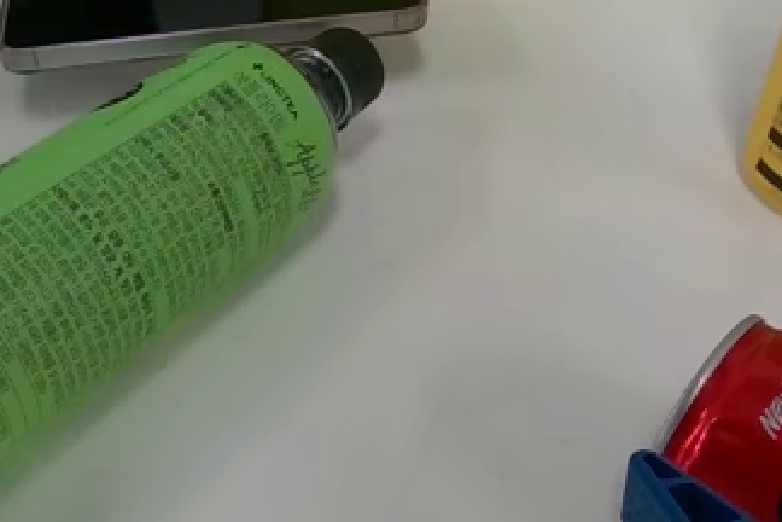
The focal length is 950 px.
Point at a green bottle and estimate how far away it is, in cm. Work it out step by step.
Location: (66, 274)
Edges: (32, 150), (150, 346)
Span in pixels = √((150 - 32)² + (346 - 150)²) = 229 px
Actual span ≈ 6.0 cm
Distance = focal length · actual span / span in pixels = 950 · 6.0 / 229 = 24.9 cm
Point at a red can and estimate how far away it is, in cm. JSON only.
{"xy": [780, 419], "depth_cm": 19.1}
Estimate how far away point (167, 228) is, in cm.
24.6
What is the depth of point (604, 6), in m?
0.422
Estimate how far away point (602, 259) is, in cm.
29.9
